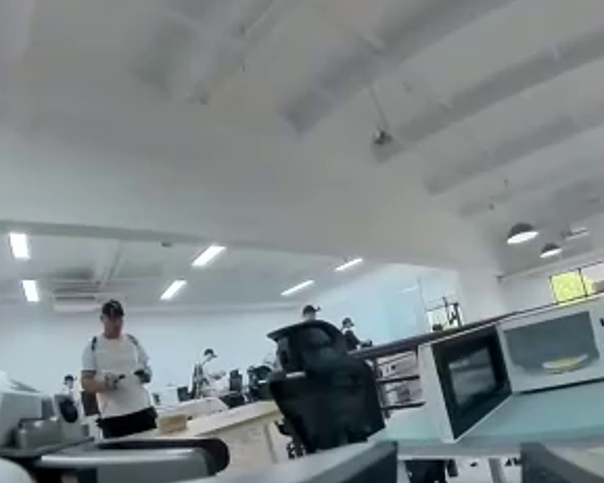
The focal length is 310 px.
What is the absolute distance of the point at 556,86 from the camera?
290.5 cm

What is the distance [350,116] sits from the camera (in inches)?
147.19

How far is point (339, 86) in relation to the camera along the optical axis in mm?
3309

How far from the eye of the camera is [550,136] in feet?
11.68

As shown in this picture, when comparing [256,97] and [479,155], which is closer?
[256,97]

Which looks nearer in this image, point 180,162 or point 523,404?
point 523,404

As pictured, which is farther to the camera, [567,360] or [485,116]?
[485,116]

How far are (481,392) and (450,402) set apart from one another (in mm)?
167

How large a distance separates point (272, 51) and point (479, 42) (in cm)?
201.9

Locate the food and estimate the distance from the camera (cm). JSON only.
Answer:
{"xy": [565, 362], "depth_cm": 66.0}

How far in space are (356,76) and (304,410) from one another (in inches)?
122.78

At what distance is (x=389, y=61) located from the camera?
2901mm

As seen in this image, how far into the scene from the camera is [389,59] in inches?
113.98

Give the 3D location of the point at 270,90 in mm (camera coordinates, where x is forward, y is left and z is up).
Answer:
(3317, 386, 1506)

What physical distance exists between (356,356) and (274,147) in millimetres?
3242

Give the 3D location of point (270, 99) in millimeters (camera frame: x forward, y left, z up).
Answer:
(3435, 390, 1467)

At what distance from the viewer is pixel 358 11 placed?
2.52 m

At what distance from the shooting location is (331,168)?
168.45 inches
